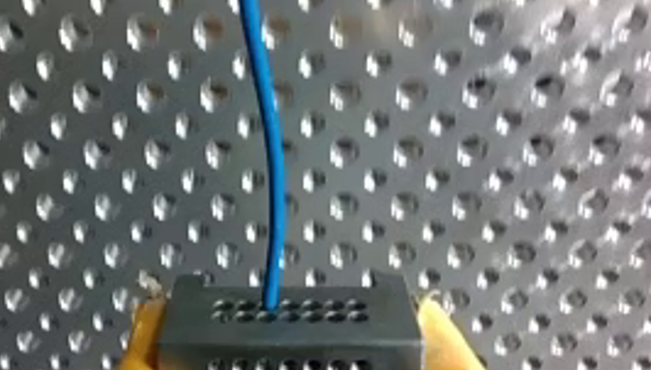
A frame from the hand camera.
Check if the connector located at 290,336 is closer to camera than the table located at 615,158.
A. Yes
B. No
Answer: A
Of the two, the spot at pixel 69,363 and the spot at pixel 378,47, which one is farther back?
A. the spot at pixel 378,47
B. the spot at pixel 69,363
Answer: B
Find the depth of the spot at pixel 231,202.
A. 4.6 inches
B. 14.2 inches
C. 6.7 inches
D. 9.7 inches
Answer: D
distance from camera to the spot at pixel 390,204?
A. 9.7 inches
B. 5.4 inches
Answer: A
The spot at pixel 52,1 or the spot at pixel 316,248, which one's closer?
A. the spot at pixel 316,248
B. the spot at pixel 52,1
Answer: B
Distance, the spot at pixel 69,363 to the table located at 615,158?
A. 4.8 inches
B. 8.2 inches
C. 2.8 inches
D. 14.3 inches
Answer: B
